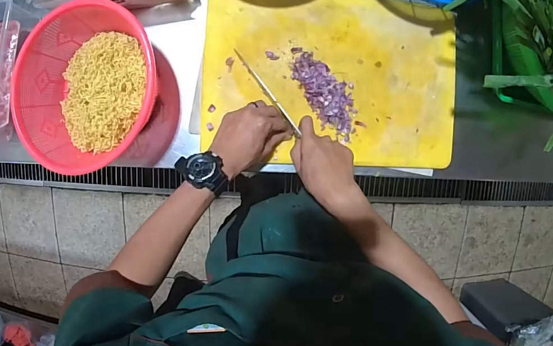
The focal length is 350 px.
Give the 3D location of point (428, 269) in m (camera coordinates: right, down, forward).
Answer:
(0.194, 0.125, 0.402)

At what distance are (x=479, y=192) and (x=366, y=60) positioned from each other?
1215 millimetres

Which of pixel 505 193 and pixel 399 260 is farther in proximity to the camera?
pixel 505 193

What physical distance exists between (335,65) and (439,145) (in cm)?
23.5

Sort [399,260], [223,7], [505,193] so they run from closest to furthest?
[399,260] → [223,7] → [505,193]

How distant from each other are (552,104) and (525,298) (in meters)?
1.313

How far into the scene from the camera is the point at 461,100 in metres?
0.580

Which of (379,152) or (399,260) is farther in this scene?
(379,152)

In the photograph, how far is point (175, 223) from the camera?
41.5 centimetres

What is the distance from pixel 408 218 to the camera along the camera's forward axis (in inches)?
56.73

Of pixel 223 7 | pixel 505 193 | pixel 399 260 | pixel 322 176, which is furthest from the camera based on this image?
pixel 505 193

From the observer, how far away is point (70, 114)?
1.678 feet

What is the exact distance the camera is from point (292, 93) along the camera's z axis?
55.4cm

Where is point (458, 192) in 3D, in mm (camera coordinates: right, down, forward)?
(829, 92, 1423)

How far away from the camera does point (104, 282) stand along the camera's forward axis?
33.5 centimetres

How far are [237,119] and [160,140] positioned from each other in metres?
0.159

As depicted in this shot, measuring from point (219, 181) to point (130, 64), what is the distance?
0.830 ft

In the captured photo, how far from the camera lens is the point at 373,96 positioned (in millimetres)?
556

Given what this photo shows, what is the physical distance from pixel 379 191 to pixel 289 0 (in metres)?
1.046

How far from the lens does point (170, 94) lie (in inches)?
22.08

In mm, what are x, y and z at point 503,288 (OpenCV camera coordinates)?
(1159, 597, 1423)

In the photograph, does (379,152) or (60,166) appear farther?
(379,152)

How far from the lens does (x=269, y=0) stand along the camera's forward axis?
1.725 feet
